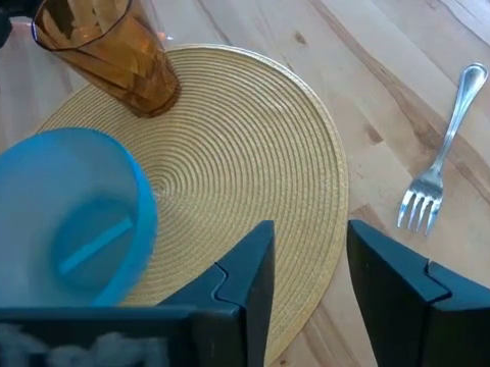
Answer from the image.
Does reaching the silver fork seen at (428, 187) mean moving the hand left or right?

right

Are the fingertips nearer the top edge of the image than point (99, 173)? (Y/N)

N

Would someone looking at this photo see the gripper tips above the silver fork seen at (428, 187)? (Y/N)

N

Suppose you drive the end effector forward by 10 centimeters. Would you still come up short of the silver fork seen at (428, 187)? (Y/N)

Y

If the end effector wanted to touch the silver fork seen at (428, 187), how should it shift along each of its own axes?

10.7 centimeters right, then 4.5 centimeters down, then 16.2 centimeters forward

